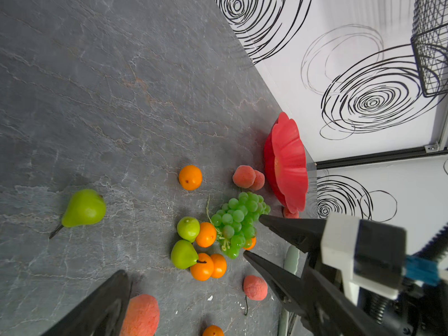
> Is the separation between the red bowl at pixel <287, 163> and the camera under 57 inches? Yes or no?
Yes.
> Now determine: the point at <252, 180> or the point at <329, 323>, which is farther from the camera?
Depth comparison of the point at <252, 180> and the point at <329, 323>: the farther is the point at <252, 180>.
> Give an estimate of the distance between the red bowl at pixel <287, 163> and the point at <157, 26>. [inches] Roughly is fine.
Measured in 3D, the distance from the red bowl at pixel <287, 163> to the point at <157, 26> is 19 inches.
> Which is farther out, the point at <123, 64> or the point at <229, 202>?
In terms of distance to the camera, between the point at <123, 64> and the point at <229, 202> the larger belongs to the point at <229, 202>.
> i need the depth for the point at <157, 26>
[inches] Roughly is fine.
In camera coordinates, the point at <157, 26> has a depth of 11 inches.
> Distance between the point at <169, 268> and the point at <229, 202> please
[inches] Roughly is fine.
Measured in 3D, the distance from the point at <169, 268> to the point at <229, 202> is 5 inches.
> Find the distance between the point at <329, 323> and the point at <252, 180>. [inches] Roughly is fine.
Between the point at <329, 323> and the point at <252, 180>, the distance is 11 inches.
